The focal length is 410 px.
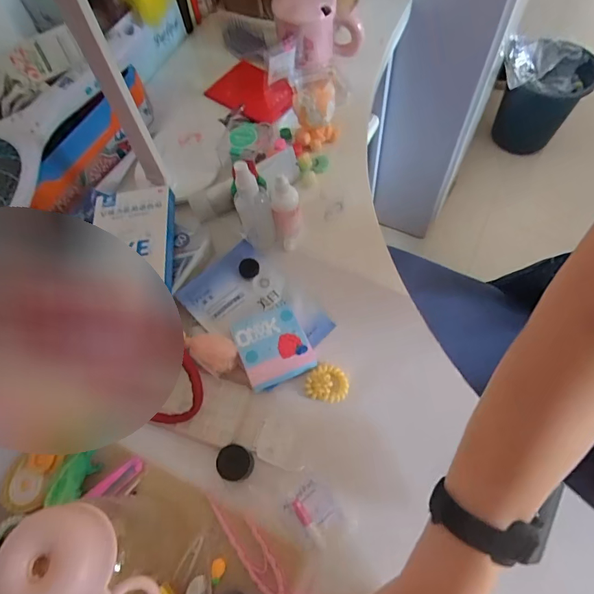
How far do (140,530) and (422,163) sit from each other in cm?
118.2

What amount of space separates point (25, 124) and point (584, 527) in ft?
2.49

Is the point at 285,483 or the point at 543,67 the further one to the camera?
the point at 543,67

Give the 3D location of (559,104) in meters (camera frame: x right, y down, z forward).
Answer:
(0.807, -0.592, 1.247)

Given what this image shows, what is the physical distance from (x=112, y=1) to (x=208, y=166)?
0.34 m

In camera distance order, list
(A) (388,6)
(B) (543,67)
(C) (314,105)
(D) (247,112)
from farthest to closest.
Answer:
(B) (543,67)
(A) (388,6)
(D) (247,112)
(C) (314,105)

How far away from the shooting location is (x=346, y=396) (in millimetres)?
433

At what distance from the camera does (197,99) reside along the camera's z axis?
661 mm

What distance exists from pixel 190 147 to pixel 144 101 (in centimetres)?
12.2

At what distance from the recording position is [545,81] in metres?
1.21

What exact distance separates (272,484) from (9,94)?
60.9 cm

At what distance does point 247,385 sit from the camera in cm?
44.7

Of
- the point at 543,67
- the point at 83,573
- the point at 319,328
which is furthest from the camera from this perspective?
the point at 543,67

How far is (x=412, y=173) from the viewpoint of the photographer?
1226 millimetres

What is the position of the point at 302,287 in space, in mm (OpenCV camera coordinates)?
(7, -12, 501)

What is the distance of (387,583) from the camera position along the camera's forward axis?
0.35 metres

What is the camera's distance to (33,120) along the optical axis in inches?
20.14

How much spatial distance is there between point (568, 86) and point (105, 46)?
1.37 meters

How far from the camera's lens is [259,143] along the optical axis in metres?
0.58

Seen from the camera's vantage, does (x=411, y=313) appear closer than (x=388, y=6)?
Yes

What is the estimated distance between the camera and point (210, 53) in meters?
0.68

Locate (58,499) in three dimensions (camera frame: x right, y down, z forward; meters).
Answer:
(-0.227, 0.193, 0.387)
